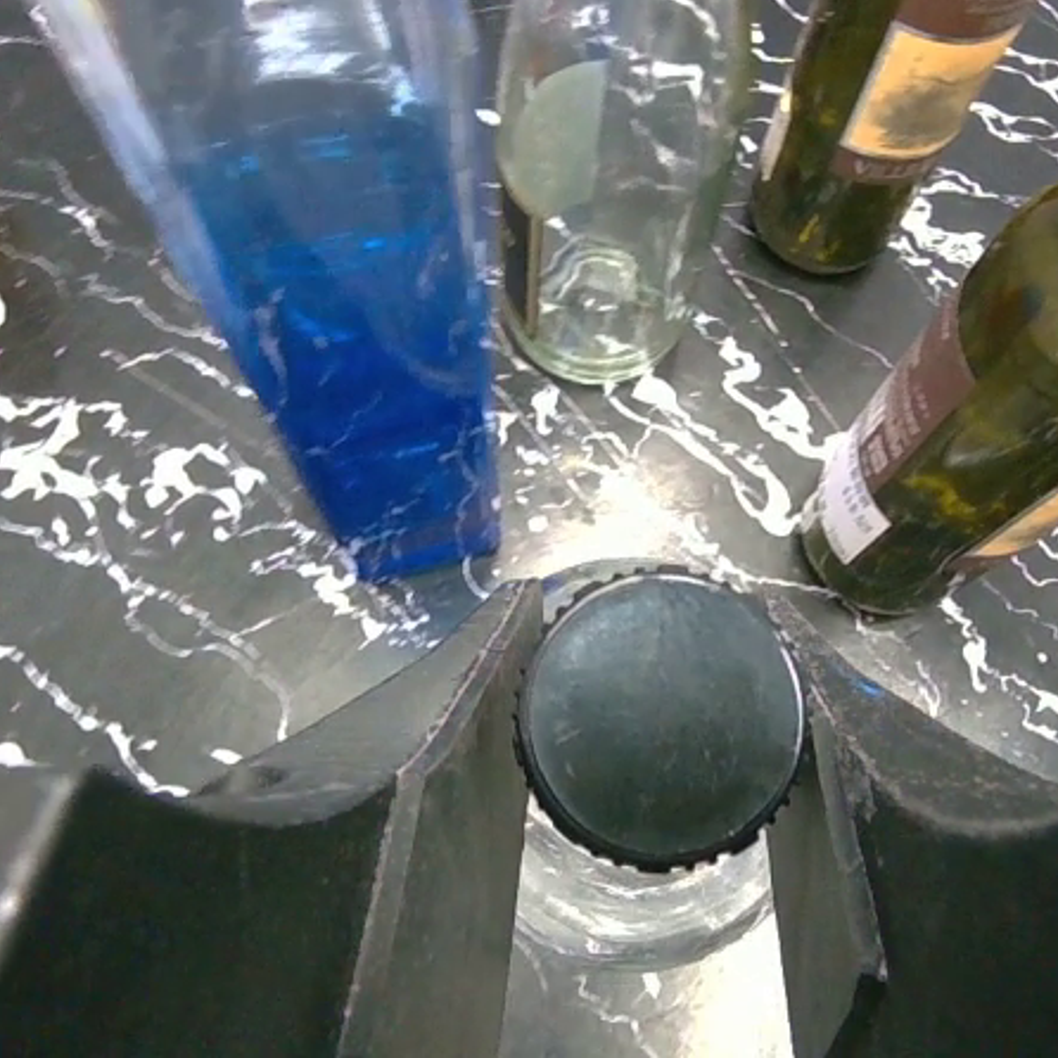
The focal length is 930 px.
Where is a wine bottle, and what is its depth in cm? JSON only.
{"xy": [926, 1], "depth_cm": 30.1}
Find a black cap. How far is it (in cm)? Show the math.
Location: (663, 719)
Endpoints: (605, 857), (719, 586)
Size in pixels = sqrt((719 - 605)^2 + (857 - 586)^2) = 294 px
Real size ≈ 3.2 cm
Depth = focal length * real size / size in pixels = 930 * 3.2 / 294 = 10.1 cm
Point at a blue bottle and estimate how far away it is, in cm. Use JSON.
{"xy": [273, 72], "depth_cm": 14.1}
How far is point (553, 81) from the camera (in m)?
0.262
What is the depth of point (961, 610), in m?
0.393
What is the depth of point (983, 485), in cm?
26.7
